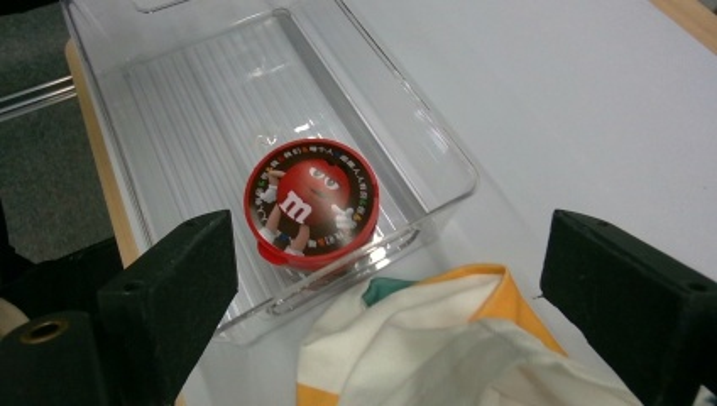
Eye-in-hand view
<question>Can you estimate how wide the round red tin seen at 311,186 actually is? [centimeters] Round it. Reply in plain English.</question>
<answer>To fit around the round red tin seen at 311,186, the fingers should spread 6 cm.</answer>
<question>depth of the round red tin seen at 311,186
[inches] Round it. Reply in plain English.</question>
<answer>Looking through the camera, the round red tin seen at 311,186 is about 7 in away.</answer>
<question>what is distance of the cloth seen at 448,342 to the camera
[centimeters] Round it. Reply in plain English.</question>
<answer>Looking through the camera, the cloth seen at 448,342 is about 15 cm away.</answer>
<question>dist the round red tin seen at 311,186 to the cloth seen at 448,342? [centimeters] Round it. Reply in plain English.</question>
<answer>The round red tin seen at 311,186 and the cloth seen at 448,342 are 9 cm apart.</answer>
